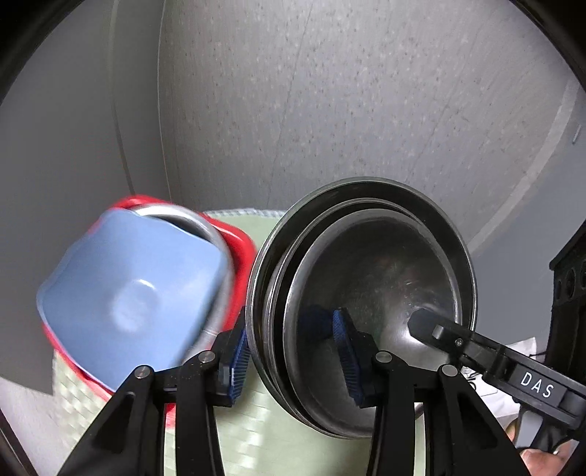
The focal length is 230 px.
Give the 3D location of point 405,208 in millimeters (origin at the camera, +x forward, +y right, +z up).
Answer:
(138, 74, 31)

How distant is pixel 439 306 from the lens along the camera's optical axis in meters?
0.140

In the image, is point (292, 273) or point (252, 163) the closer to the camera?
point (292, 273)

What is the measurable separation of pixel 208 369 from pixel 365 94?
0.896 metres

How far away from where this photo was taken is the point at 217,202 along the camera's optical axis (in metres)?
1.114

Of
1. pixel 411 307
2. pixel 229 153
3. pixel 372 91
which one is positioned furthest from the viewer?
pixel 229 153

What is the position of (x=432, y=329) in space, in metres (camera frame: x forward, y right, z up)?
(0.128, 0.093, -0.051)

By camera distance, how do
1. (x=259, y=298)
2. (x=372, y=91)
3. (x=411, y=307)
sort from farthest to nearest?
(x=372, y=91), (x=411, y=307), (x=259, y=298)

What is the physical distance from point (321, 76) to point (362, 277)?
2.590 feet

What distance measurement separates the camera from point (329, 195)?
119 mm

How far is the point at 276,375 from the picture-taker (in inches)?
3.74

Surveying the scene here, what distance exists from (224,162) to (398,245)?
957 mm

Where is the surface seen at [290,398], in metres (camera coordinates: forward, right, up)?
(0.093, -0.003, -0.069)

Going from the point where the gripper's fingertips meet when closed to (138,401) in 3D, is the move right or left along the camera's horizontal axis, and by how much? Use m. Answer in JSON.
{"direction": "left", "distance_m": 0.049}

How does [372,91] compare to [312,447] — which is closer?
[312,447]

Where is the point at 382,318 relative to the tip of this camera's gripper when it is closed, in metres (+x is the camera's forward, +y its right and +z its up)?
(0.006, 0.057, -0.007)

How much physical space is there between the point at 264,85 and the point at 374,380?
0.869 m

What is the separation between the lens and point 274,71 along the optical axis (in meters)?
0.591

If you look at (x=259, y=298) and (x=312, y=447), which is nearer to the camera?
(x=259, y=298)

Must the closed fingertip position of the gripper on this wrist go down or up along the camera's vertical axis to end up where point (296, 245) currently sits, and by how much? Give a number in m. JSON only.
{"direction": "up", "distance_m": 0.039}

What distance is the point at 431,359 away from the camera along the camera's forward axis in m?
0.123

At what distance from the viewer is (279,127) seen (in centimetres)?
78.5

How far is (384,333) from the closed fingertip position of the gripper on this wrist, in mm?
60

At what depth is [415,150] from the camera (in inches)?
32.14

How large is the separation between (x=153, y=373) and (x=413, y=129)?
1025 mm

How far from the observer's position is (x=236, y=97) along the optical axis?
667mm

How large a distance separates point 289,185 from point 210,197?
0.415m
